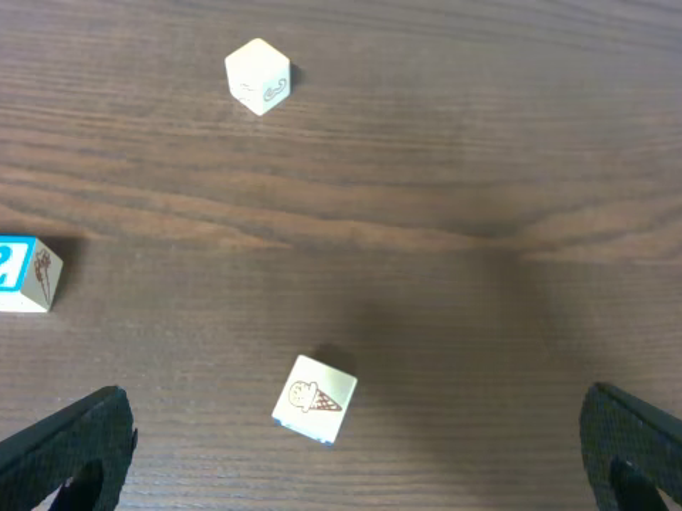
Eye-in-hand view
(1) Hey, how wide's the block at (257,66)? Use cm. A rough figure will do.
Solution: 4 centimetres, roughly.
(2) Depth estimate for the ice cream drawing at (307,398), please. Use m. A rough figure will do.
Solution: That's 0.21 metres.
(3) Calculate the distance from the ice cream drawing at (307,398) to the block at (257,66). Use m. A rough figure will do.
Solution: 0.20 metres
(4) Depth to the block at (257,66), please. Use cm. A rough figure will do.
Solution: The camera is 29 centimetres from the block at (257,66).
